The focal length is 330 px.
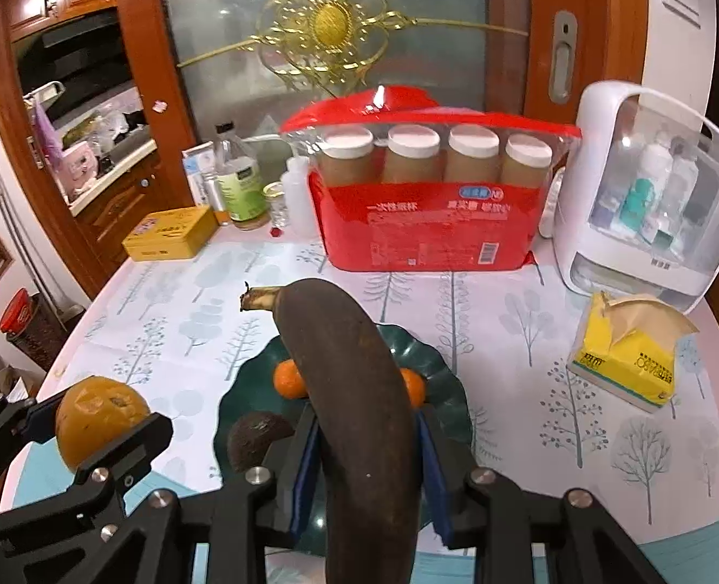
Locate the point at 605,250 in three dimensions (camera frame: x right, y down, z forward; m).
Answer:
(0.292, -0.058, 0.315)

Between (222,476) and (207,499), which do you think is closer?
(207,499)

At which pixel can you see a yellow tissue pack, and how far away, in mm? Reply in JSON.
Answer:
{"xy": [633, 355], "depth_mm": 254}

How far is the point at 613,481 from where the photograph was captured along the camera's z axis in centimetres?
21.5

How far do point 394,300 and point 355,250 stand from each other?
0.267 feet

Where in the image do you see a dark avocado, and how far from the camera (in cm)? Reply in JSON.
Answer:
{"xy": [254, 436], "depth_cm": 24.0}

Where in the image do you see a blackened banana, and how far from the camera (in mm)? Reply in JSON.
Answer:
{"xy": [357, 409], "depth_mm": 94}

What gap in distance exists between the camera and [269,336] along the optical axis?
39.0 cm

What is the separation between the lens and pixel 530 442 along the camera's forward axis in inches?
10.48

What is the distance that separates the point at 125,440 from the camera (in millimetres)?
96

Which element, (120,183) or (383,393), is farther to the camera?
(120,183)

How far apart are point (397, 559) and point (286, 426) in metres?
0.195

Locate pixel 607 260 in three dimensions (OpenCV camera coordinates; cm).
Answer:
(30.1, -4.7, 32.0)

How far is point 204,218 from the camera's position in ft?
1.801

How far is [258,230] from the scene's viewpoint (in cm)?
56.2

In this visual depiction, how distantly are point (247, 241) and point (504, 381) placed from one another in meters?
0.451

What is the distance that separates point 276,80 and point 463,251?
43.3 cm

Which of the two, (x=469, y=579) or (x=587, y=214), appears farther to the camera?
(x=587, y=214)

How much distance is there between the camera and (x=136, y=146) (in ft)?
4.110

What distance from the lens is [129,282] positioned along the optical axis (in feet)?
1.680
